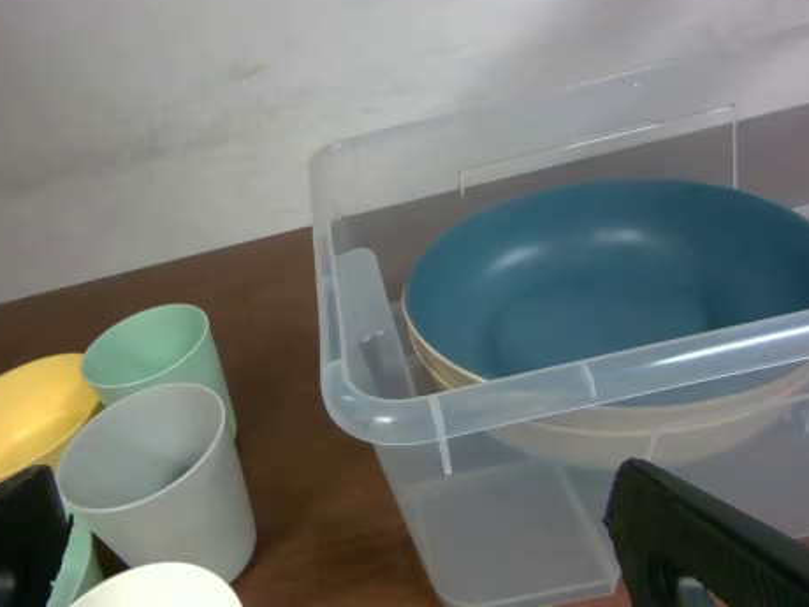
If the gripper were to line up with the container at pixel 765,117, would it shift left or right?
right

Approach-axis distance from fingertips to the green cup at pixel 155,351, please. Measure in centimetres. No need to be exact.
24 centimetres

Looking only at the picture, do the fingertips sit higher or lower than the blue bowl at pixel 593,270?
lower

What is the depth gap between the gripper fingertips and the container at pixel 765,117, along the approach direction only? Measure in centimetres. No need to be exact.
33 centimetres

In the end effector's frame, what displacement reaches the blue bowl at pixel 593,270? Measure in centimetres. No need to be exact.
right: 16 centimetres, down: 8 centimetres and forward: 27 centimetres

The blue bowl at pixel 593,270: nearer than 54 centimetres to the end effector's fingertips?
yep

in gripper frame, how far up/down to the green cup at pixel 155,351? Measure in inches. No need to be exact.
down: 5 inches

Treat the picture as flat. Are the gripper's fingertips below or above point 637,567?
above

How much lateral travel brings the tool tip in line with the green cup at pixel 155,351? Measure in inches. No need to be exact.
left: 5 inches

